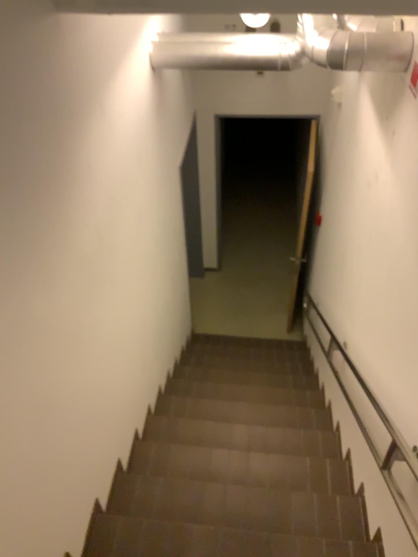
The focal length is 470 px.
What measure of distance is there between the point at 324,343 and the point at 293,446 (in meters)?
0.98

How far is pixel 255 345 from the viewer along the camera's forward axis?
14.8 feet

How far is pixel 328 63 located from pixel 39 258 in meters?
1.37

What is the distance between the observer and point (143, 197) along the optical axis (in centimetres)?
256

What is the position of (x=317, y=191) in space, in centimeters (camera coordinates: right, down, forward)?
(104, -77, 445)

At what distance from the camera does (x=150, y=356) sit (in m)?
2.92

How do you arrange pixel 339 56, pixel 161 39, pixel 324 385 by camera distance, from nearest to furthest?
pixel 339 56 < pixel 161 39 < pixel 324 385

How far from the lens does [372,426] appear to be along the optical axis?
1.98m

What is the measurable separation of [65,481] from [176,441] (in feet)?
3.74

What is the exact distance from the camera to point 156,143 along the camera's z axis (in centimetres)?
278

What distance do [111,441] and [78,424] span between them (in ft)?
1.59

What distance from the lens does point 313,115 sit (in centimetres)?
440

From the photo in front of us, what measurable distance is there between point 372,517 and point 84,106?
200 cm

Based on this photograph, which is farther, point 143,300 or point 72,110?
point 143,300

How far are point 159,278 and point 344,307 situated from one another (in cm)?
117

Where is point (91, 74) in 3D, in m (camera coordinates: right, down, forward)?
(-0.43, -0.73, 1.71)

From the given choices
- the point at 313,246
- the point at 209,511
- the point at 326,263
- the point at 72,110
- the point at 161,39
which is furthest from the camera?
the point at 313,246

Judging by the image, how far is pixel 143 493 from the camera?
2207 mm

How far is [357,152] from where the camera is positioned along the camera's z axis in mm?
2748

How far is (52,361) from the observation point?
1.49 meters

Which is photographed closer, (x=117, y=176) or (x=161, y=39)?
(x=117, y=176)

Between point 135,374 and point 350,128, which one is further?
point 350,128

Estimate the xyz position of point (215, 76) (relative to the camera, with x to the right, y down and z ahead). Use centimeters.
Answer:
(7, -177, 422)
